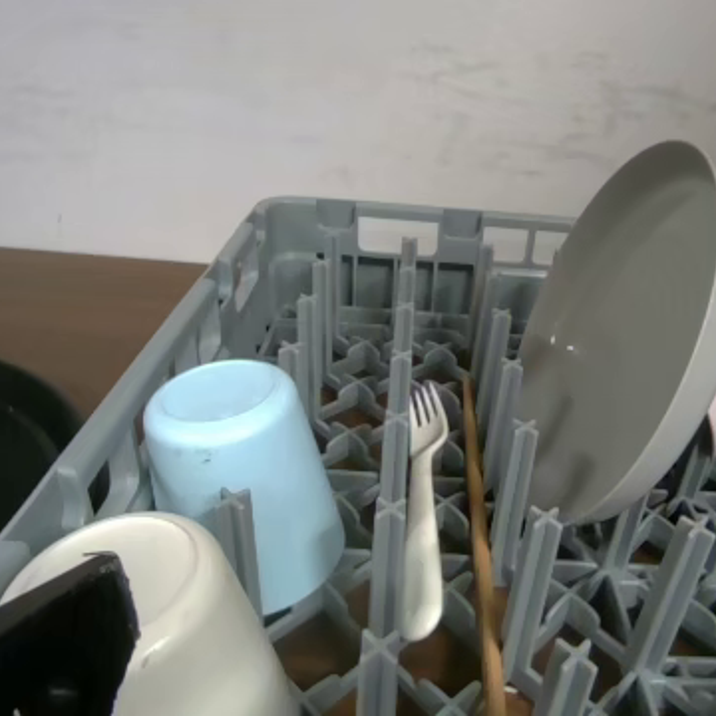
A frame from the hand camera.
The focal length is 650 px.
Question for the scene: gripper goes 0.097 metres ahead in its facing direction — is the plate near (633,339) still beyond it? yes
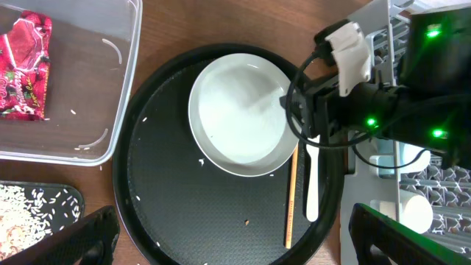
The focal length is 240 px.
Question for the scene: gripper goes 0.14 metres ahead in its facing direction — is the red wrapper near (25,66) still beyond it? yes
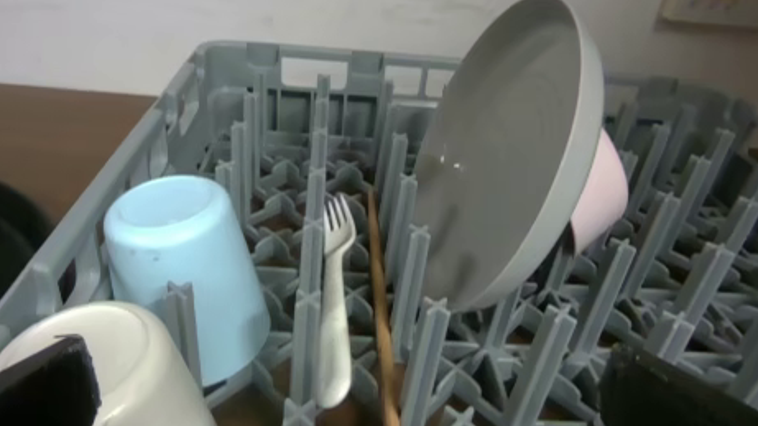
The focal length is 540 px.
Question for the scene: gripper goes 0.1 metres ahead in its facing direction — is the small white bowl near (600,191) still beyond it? yes
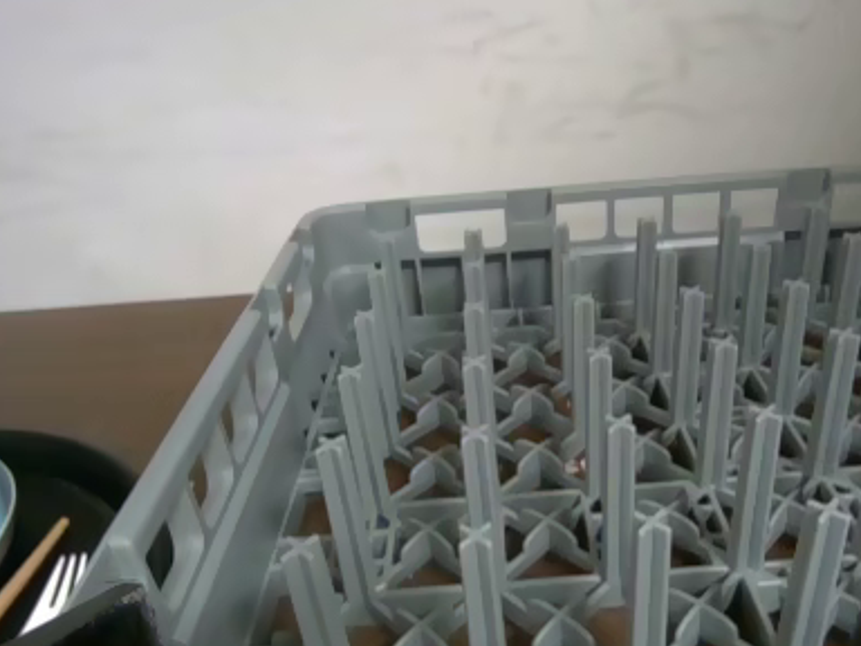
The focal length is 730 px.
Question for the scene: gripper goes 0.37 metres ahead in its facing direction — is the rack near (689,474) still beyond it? no
